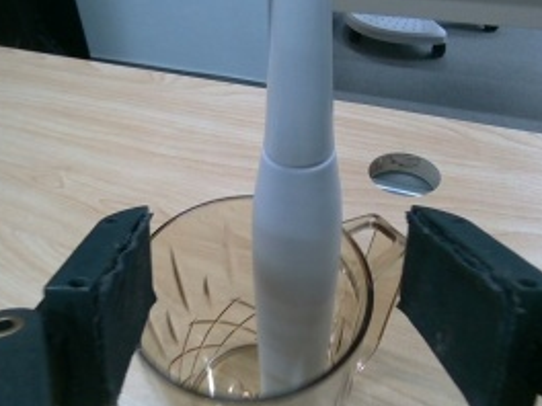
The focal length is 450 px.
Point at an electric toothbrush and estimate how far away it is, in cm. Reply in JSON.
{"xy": [296, 214], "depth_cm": 10.8}
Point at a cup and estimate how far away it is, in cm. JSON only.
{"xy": [200, 355], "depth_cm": 21.2}
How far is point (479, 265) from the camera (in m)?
0.075
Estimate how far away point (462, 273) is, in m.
0.077
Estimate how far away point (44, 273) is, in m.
0.278
